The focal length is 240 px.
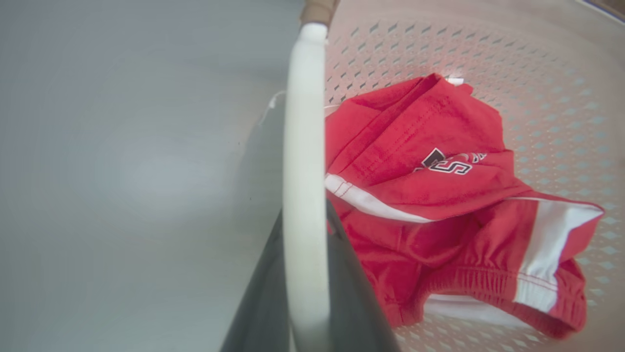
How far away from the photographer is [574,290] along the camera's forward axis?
0.126 meters

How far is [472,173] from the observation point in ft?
0.535

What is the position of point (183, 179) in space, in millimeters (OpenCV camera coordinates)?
(-138, -9, 254)

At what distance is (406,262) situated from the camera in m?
0.179

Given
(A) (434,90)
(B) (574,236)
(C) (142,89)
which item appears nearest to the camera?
(B) (574,236)

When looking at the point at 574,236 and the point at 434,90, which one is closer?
the point at 574,236

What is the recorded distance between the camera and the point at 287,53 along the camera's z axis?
0.272m

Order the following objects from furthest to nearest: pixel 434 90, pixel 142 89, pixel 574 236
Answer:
pixel 142 89
pixel 434 90
pixel 574 236

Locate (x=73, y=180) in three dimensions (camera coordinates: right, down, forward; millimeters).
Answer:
(-236, -8, 226)

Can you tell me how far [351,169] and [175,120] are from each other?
0.195 metres

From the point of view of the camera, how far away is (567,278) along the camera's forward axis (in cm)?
12.9

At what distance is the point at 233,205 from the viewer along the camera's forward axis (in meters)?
0.269

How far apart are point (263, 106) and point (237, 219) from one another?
13.1 centimetres

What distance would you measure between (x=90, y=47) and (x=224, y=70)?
13.0 centimetres

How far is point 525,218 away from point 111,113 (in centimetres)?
36.0

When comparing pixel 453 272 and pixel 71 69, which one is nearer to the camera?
pixel 453 272

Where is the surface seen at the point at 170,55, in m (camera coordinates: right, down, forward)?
(-0.147, -0.138, 0.241)

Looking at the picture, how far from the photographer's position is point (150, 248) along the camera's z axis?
9.82 inches

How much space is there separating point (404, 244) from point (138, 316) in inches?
11.17

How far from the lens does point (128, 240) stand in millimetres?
243

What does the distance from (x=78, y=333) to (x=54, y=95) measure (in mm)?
244

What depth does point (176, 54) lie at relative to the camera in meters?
0.243

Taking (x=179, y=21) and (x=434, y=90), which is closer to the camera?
(x=434, y=90)
